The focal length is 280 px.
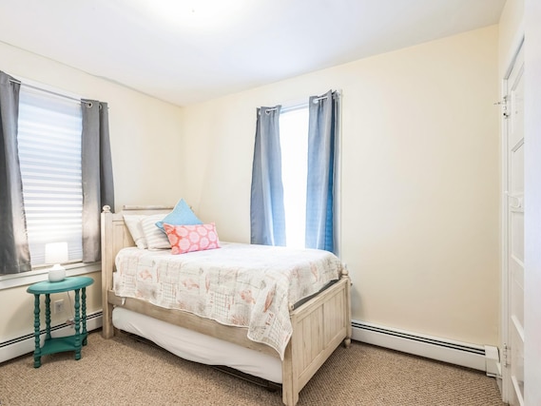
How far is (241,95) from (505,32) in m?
2.34

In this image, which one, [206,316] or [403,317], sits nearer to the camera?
[206,316]

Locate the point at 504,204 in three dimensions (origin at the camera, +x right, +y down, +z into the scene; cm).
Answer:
(147, 1, 169)

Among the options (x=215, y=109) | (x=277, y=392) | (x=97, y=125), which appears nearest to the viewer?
(x=277, y=392)

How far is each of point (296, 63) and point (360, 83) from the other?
612 millimetres

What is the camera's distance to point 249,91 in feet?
10.3

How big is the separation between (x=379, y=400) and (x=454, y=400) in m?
0.46

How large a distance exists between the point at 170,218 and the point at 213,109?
57.9 inches

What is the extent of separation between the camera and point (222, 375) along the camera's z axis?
77.7 inches

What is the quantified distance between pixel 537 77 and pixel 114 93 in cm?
336

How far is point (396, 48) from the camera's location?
2.26m

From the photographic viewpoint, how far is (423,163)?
2.17 meters

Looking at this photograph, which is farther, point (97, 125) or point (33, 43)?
point (97, 125)

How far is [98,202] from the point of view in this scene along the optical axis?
2714mm

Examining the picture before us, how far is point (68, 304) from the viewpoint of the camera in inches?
101

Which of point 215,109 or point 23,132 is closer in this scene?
point 23,132

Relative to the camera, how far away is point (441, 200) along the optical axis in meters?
2.10

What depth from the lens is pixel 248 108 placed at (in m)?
3.13

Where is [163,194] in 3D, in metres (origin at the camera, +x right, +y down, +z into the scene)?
(-1.31, -0.10, 3.42)

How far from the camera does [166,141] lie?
3.48 m

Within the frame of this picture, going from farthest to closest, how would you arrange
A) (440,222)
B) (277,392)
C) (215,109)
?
1. (215,109)
2. (440,222)
3. (277,392)

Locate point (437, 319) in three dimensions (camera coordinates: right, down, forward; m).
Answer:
(1.31, 0.91, 2.11)

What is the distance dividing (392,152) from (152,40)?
83.6 inches
